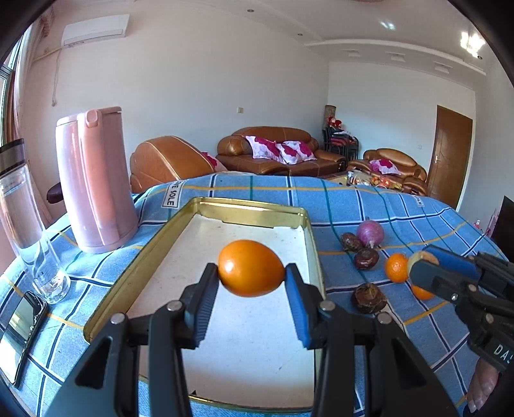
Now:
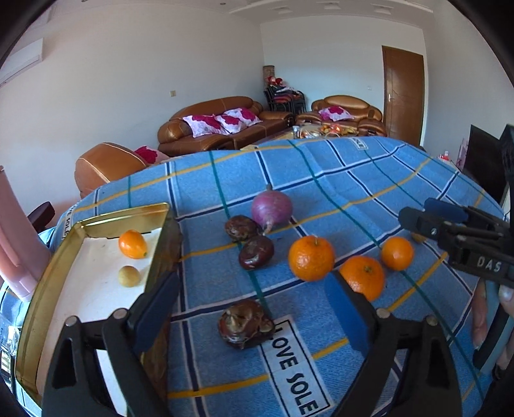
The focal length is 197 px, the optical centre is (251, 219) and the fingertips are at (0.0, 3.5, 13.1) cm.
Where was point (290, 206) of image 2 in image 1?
[383, 234]
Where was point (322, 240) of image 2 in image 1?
[406, 257]
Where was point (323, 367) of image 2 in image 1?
[409, 329]
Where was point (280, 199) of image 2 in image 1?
[379, 228]
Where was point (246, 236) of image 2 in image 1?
[357, 247]
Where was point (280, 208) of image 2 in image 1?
[379, 233]
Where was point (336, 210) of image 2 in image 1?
[403, 246]
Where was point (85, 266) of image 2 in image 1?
[198, 239]
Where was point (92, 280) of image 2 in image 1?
[209, 253]
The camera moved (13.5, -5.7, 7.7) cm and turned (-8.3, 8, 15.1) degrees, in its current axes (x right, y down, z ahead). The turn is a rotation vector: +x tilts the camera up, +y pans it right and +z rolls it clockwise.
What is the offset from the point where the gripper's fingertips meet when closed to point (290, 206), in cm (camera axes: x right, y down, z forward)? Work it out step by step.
Match in image 1: (383, 234)
Lens distortion: too large to triangulate
Estimated depth ≈ 23.7 cm
Right of the camera = (x - centre x) * depth / focal length = (290 - 251) * 23.7 / 197 = 4.7 cm
Down from the camera = (y - centre y) * depth / focal length = (206 - 219) * 23.7 / 197 = -1.6 cm
Offset = (right, down, depth) - fingertips = (4.7, -1.6, 23.7) - (0.0, 3.5, 13.1) = (4.7, -5.1, 10.6) cm
Would the fingertips close on that exact spot? no
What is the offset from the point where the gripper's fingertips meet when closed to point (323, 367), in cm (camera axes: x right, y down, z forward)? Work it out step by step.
Match in image 1: (409, 329)
Lens distortion: large, but it mostly cancels out here
Corrected for the turn = (409, 329) rotated by (8.3, -8, -15.1) degrees = (378, 252)
Parallax in y = 252 - 367 = -115 px
Pixels from centre = 252 - 219 = 33 px
Depth = (focal length * move down - pixels from centre * move ahead) / parallax = (197 * (-5.7) - 33 * 7.7) / (-115) = (-1122.9 - 254.1) / (-115) = -1377 / (-115) = 12.0 cm
Right of the camera ≈ 5.9 cm
Down from the camera ≈ 12.2 cm
Offset = (right, down, depth) - fingertips = (5.9, 12.2, 12.0) - (0.0, 3.5, 13.1) = (5.9, 8.7, -1.1) cm
Would the fingertips close on that exact spot? no
